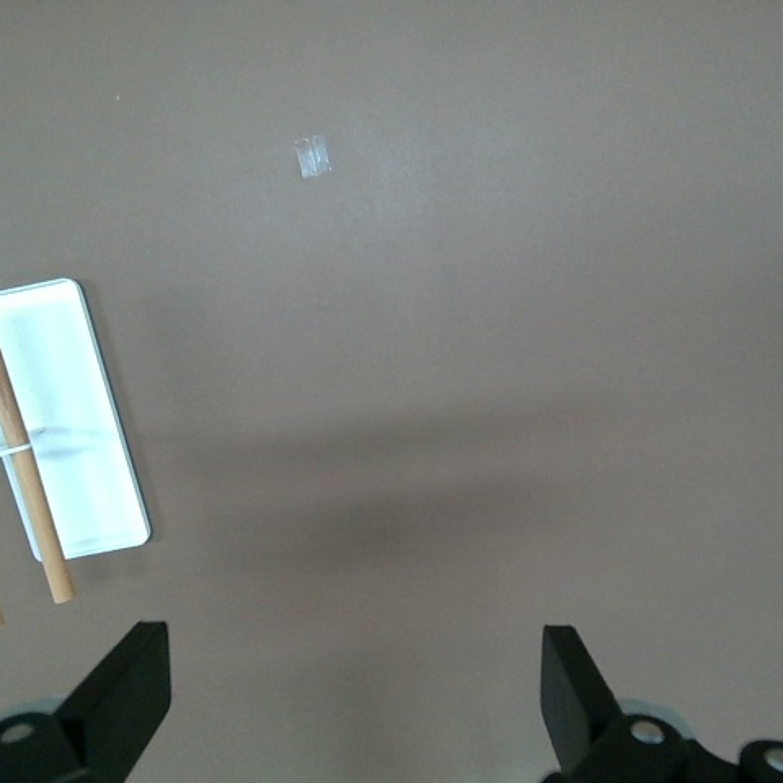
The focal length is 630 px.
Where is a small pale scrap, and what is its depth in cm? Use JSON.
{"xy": [312, 150], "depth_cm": 51.3}
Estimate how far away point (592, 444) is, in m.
0.562
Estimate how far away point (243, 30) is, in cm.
49.6
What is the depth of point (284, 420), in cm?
55.4
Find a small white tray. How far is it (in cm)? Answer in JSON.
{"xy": [46, 338], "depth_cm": 53.5}
